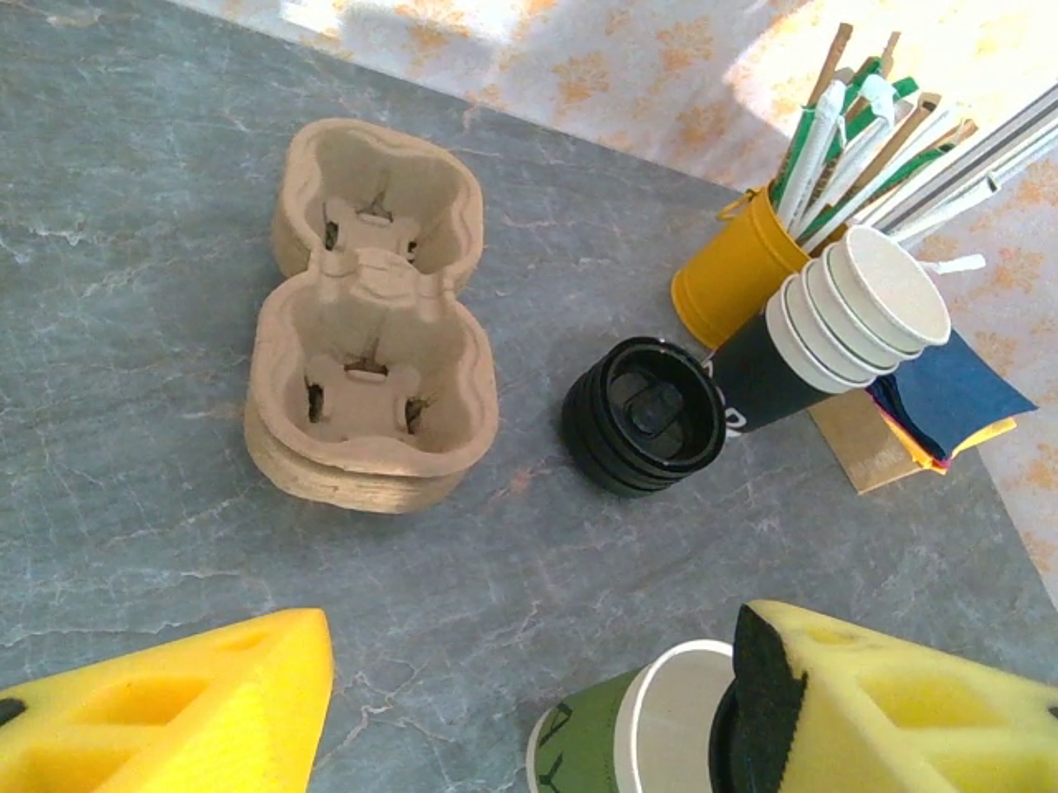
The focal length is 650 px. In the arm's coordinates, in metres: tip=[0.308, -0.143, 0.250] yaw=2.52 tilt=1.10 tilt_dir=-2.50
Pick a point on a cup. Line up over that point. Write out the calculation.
Cup: pixel (880, 280)
Going straight down, the gripper lands at: (253, 748)
Offset right in the image ≈ 0.276 m
Offset up in the image ≈ 0.242 m
Image right, in the arm's axes = (cos(yaw), sin(yaw)) = (cos(2.52), sin(2.52)) = (-0.813, 0.582)
Image up, in the arm's axes = (-sin(yaw), cos(yaw)) = (-0.582, -0.813)
Move = offset right × image right + offset up × image up = 0.276 × (-0.813, 0.582) + 0.242 × (-0.582, -0.813) = (-0.365, -0.036) m
New position = tip + move = (0.308, -0.143) + (-0.365, -0.036) = (-0.057, -0.179) m
Length of the move = √((-0.365)² + (-0.036)²) = 0.367 m
Already lined up (within 0.02 m)? 0.367 ≥ 0.02, so no
